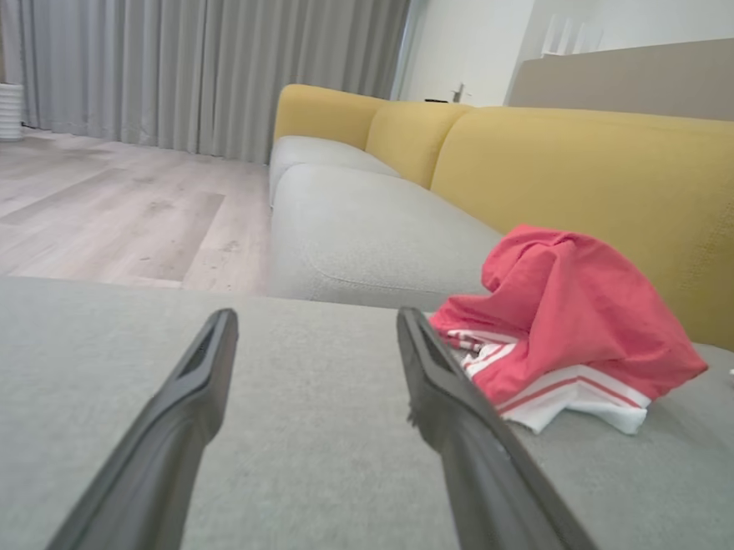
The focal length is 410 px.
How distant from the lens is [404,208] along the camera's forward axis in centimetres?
103.6

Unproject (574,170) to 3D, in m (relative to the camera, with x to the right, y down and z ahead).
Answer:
(0.452, -0.228, 0.958)

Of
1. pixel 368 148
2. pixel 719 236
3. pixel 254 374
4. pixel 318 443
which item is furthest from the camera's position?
pixel 368 148

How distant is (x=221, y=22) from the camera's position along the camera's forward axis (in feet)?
9.883

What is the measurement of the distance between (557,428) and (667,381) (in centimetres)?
10.1

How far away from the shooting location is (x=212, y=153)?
3327 millimetres

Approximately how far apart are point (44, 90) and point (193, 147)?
46.67 inches

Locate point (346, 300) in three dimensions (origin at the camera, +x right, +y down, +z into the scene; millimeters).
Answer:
(-32, 38, 620)

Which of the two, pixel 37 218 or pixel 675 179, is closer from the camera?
pixel 675 179

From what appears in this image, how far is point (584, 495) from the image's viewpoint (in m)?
0.251

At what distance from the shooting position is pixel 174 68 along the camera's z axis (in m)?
3.040

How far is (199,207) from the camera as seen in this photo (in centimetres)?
190.0

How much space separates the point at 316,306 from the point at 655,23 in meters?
1.739

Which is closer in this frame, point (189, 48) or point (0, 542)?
point (0, 542)

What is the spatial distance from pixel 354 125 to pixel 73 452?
271.8cm

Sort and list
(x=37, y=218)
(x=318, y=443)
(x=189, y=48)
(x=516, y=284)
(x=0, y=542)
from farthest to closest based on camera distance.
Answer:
(x=189, y=48), (x=37, y=218), (x=516, y=284), (x=318, y=443), (x=0, y=542)

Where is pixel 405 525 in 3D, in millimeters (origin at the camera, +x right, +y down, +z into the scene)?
(19, 126, 203)

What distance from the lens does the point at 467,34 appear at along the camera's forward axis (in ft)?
7.384

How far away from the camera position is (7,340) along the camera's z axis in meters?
0.254

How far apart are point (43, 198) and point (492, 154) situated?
1.758 metres

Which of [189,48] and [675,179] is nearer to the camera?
[675,179]

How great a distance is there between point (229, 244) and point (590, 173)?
1.192 m

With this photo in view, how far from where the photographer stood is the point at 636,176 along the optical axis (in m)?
0.809
